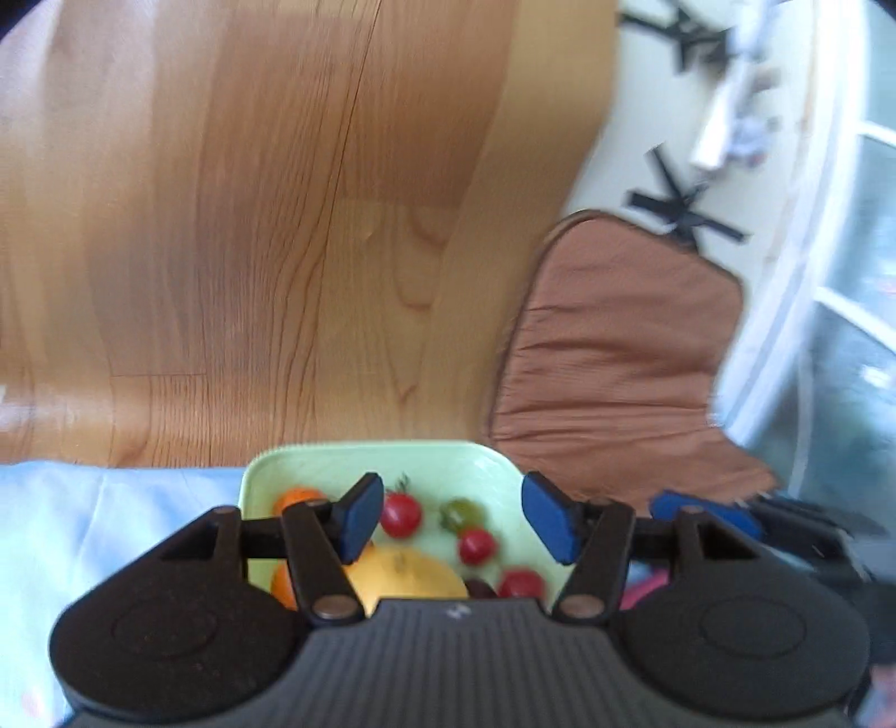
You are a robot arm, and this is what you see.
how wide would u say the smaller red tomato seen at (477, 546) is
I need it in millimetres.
24
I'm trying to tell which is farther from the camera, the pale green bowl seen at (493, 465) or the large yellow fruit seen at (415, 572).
pale green bowl
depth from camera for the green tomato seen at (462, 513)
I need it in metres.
0.260
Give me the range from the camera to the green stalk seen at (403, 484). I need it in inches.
10.5
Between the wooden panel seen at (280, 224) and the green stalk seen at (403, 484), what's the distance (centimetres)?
18.6
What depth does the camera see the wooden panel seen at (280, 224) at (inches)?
9.3
